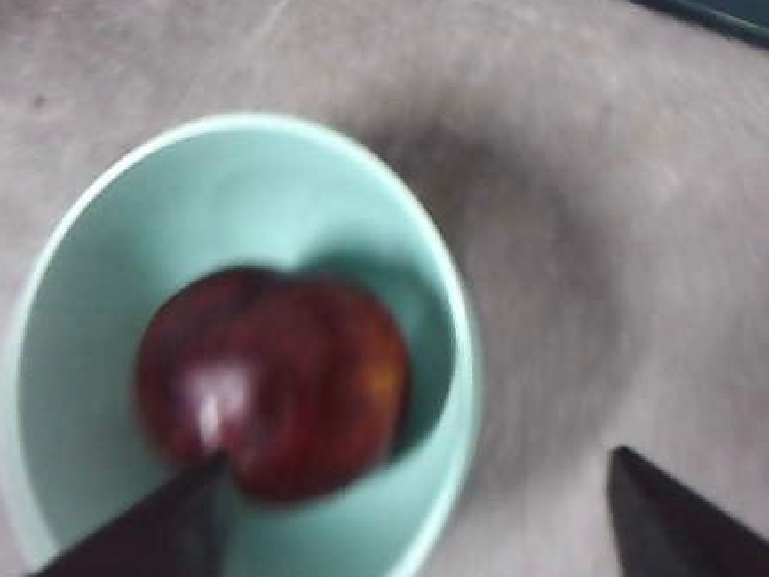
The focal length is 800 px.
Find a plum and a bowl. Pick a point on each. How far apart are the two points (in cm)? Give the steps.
Plum: at (272, 380), depth ≈ 17.2 cm
Bowl: at (64, 322), depth ≈ 20.1 cm
Offset in the image plane ≈ 5.8 cm
Depth offset = 20.1 - 17.2 = 2.9 cm
Distance = sqrt(offset in the image plane^2 + depth offset^2) = sqrt(5.8^2 + 2.9^2) = 6.5 cm
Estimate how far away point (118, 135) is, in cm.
26.7
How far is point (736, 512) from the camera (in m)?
0.187
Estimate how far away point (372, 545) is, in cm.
18.5
